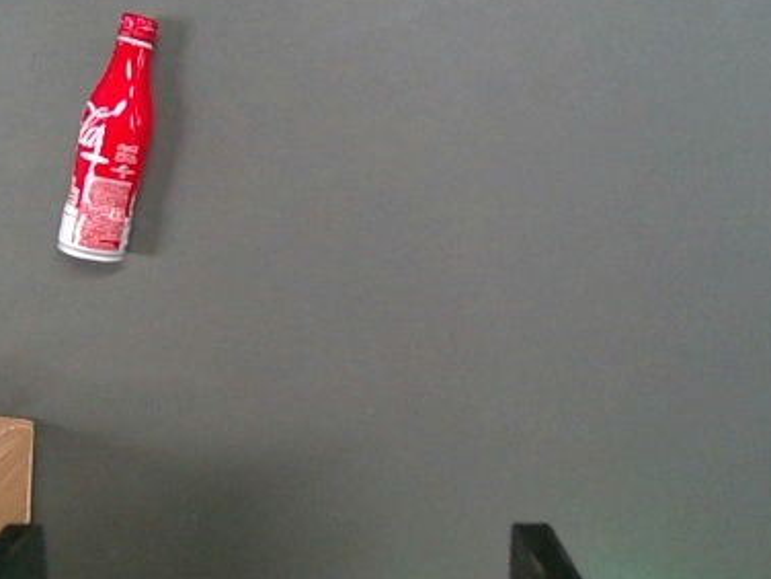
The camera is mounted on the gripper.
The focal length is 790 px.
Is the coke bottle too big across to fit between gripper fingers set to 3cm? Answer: Yes.
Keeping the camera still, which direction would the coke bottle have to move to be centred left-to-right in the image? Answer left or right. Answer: Right.
